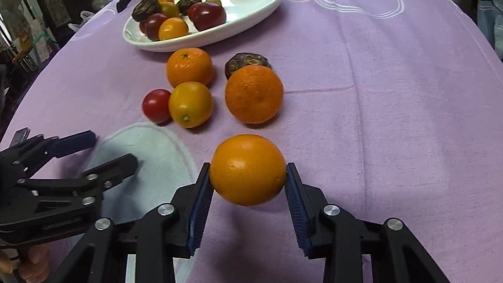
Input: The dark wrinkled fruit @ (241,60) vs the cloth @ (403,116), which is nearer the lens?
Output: the cloth
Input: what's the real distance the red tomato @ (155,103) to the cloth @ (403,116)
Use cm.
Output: approx. 20.8 cm
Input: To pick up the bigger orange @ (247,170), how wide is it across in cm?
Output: approx. 3.9 cm
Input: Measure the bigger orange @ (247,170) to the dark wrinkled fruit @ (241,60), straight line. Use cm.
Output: approx. 11.9 cm
